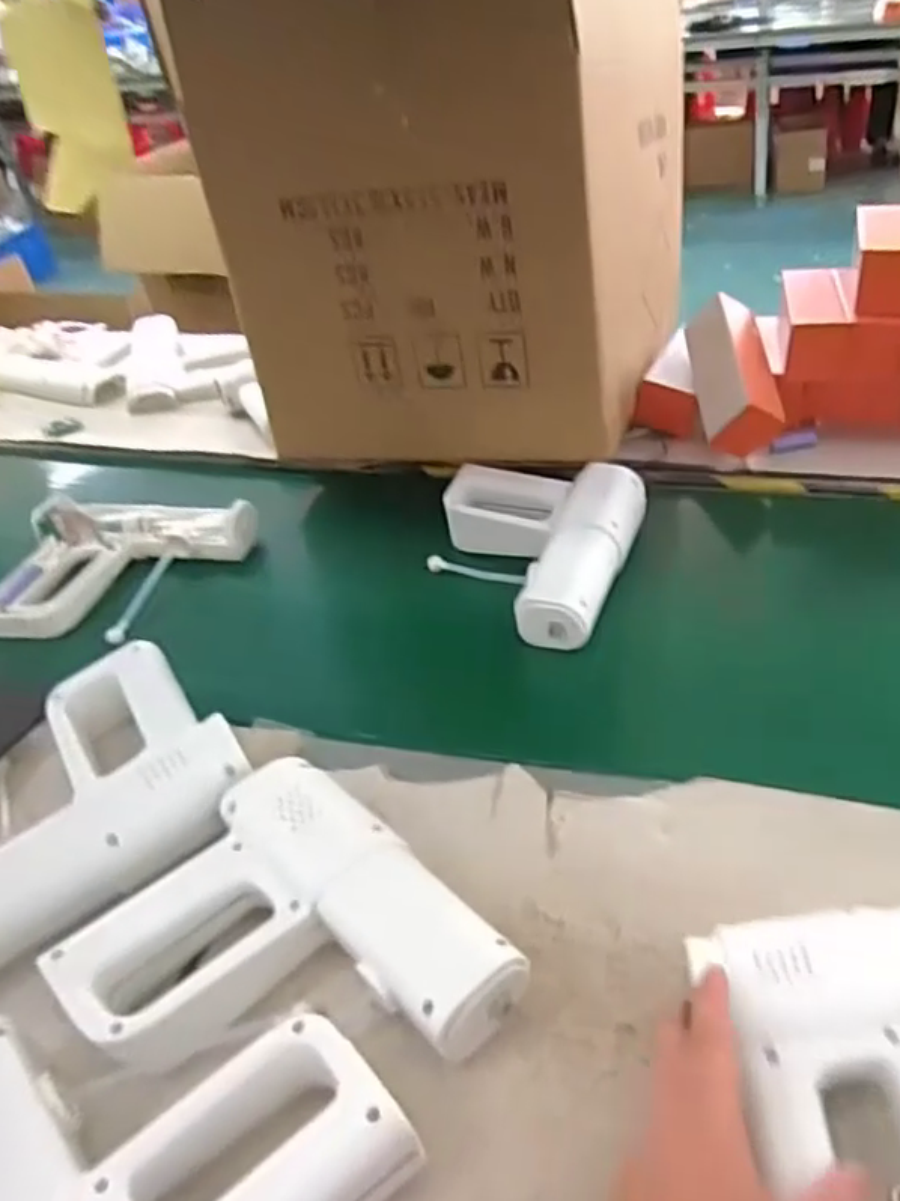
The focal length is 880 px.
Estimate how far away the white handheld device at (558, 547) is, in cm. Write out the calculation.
Edge pixels: (443, 504), (647, 504)
Actual span ≈ 18.7 cm
Span in pixels = 647 − 443 = 204 px
Distance = focal length × actual span ÷ span in pixels = 880 × 18.7 ÷ 204 = 80.7 cm
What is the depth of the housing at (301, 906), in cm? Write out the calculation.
Edge pixels: (37, 961), (528, 961)
Actual span ≈ 27.0 cm
Span in pixels = 528 − 37 = 491 px
Distance = focal length × actual span ÷ span in pixels = 880 × 27.0 ÷ 491 = 48.4 cm
